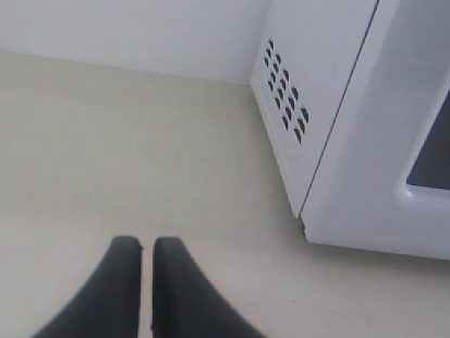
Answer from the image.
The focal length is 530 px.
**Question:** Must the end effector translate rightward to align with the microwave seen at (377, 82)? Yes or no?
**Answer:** Yes.

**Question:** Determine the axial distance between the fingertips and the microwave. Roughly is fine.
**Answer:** 22cm.

